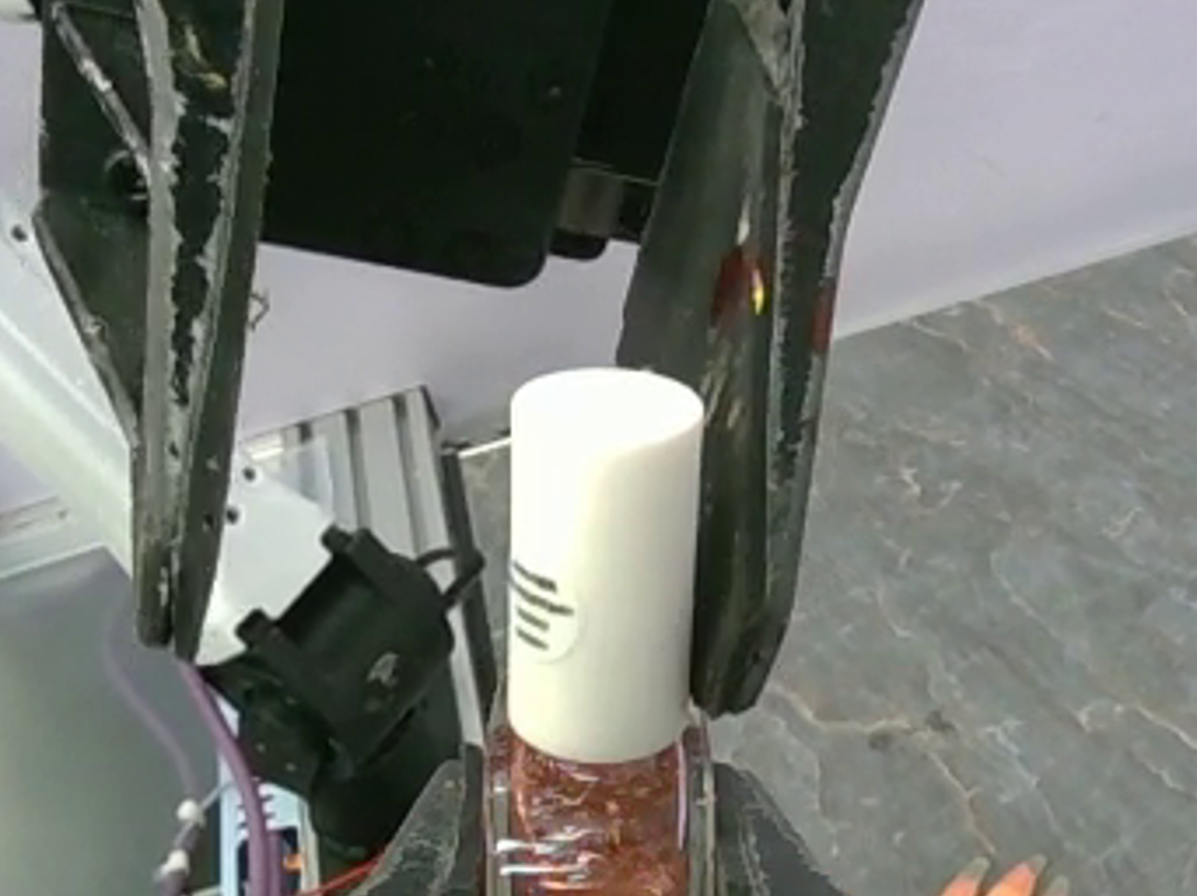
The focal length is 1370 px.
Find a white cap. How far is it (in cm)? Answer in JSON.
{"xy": [603, 435], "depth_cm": 10.4}
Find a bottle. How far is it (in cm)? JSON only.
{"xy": [603, 775], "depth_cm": 11.8}
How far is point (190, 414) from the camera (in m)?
0.124
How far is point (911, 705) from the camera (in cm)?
60.1
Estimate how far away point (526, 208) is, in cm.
16.6
